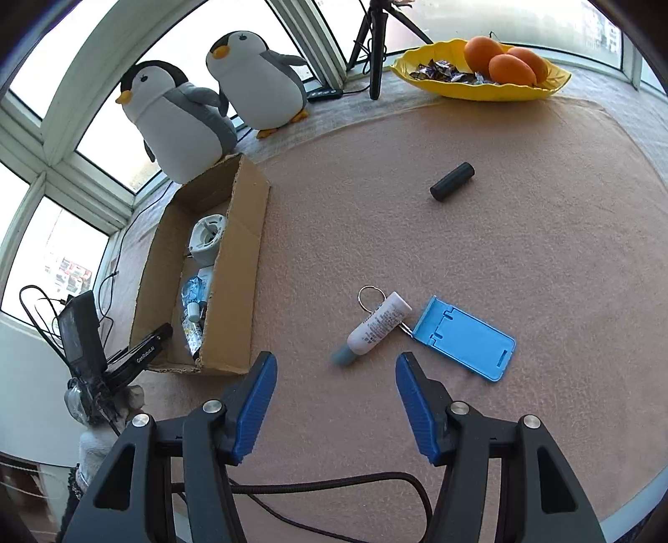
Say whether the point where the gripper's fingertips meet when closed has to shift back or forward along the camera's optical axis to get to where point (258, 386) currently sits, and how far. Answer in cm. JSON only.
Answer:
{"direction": "back", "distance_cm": 4.1}

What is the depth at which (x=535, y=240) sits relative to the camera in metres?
0.17

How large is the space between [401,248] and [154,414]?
0.40m

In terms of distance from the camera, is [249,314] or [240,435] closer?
[240,435]

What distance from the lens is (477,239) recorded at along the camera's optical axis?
198mm

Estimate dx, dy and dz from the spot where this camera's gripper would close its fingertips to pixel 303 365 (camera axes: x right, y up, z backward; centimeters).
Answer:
(-2.9, -3.0, -9.2)

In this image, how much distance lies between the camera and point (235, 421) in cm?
6.8

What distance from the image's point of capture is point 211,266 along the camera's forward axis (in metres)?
0.28

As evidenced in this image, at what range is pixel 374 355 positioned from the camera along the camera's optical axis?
20.1cm

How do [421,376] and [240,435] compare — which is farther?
[421,376]

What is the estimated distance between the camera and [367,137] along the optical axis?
0.29 m

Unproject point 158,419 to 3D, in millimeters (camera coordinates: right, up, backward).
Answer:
(-254, -185, -271)

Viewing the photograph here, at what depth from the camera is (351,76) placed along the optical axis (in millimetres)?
368

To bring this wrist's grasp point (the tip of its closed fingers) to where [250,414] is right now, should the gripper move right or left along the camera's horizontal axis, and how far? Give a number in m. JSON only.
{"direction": "left", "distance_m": 0.030}

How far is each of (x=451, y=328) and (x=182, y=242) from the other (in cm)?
38.4

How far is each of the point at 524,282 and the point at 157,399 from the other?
1.508ft

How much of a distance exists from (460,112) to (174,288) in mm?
473

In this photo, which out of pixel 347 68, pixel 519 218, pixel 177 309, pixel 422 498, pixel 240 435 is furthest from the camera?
pixel 347 68

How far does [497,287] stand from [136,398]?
361 mm

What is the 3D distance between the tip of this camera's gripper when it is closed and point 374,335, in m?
0.07

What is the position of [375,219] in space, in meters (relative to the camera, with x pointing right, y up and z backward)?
(0.039, 0.069, -0.245)

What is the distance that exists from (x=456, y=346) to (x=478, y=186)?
0.16 m

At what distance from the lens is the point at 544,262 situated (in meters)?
0.17

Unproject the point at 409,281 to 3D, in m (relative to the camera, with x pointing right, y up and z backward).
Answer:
(0.062, 0.007, -0.211)

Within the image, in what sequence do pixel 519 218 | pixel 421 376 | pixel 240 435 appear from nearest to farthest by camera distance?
pixel 240 435
pixel 421 376
pixel 519 218

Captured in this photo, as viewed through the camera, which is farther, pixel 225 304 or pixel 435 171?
pixel 435 171

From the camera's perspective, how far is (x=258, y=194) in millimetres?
294
